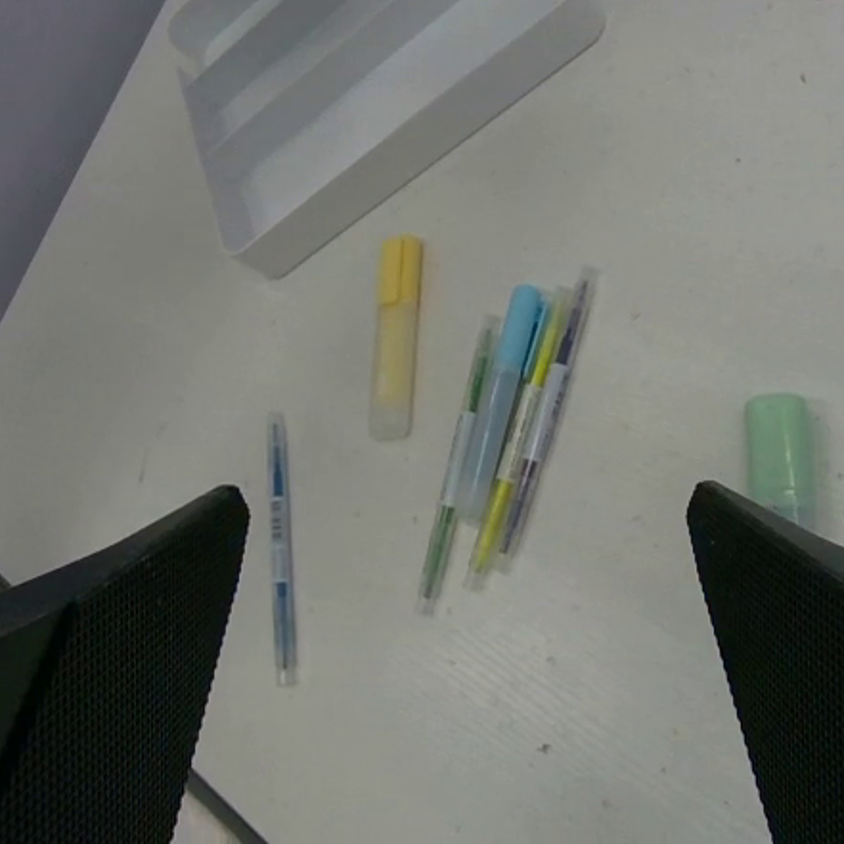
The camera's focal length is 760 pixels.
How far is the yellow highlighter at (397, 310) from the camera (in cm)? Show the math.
Physical span: about 11.5 cm
Opposite edges: (390, 439), (402, 235)
Span in the image = sqrt((402 - 390)^2 + (439 - 235)^2) = 204 px
Distance = focal length * physical span / span in the image = 760 * 11.5 / 204 = 42.8 cm
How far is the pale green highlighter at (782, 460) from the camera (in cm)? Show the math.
Physical span: about 2.6 cm
Opposite edges: (747, 460), (816, 460)
Span in the image = 816 - 747 = 69 px
Distance = focal length * physical span / span in the image = 760 * 2.6 / 69 = 28.6 cm
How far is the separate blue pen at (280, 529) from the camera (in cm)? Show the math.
Physical span: about 15.2 cm
Opposite edges: (275, 414), (287, 683)
Span in the image = sqrt((287 - 275)^2 + (683 - 414)^2) = 269 px
Distance = focal length * physical span / span in the image = 760 * 15.2 / 269 = 42.9 cm
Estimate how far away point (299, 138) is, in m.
0.514
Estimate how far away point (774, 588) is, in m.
0.111
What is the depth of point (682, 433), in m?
0.330
